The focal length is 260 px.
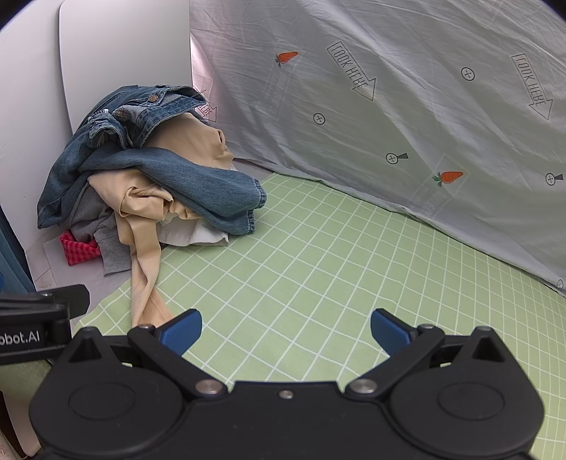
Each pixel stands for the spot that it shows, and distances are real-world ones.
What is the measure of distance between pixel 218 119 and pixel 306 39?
375 millimetres

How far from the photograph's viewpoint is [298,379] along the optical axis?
0.295 m

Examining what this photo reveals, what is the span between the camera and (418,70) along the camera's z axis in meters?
0.392

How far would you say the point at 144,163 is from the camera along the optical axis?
0.362m

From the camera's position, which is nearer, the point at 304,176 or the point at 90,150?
the point at 90,150

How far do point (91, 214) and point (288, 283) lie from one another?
38.9cm

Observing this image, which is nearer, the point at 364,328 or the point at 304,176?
the point at 364,328

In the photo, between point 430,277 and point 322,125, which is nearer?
point 430,277

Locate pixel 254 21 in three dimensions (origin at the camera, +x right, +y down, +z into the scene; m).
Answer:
(-0.087, -0.581, 0.494)

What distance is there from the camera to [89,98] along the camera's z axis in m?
0.407

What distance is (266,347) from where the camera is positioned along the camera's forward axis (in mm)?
325

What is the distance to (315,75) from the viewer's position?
1.640ft

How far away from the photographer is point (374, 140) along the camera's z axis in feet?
1.731

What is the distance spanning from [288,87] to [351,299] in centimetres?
50.3

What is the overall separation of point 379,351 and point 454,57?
552 millimetres

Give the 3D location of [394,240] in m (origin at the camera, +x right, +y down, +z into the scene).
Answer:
(0.216, -0.011, 0.506)

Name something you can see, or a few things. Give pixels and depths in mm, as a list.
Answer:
- green checked sheet (318, 265): 441 mm
- pale printed sheet (389, 124): 483 mm

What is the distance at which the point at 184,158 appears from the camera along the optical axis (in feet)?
1.467
